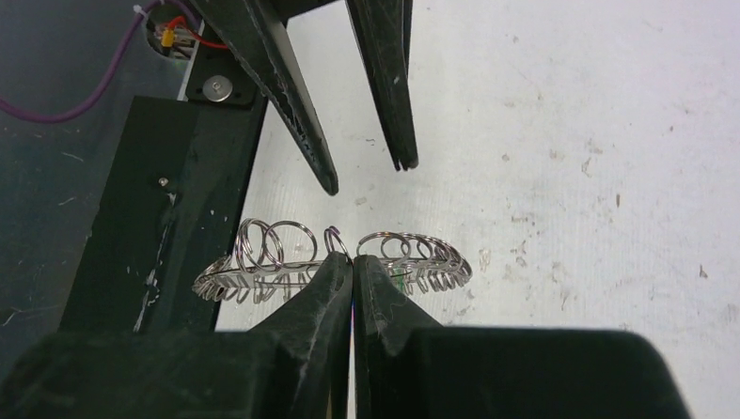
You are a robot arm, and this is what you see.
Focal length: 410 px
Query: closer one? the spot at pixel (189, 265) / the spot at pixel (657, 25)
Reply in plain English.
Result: Between the spot at pixel (189, 265) and the spot at pixel (657, 25), the one that comes first in depth is the spot at pixel (189, 265).
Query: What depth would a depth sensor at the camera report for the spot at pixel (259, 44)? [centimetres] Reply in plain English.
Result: The spot at pixel (259, 44) appears at a camera distance of 12.0cm.
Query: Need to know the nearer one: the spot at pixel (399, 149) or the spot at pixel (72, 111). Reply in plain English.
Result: Weighing the spot at pixel (399, 149) against the spot at pixel (72, 111) for camera distance, the nearer is the spot at pixel (399, 149).
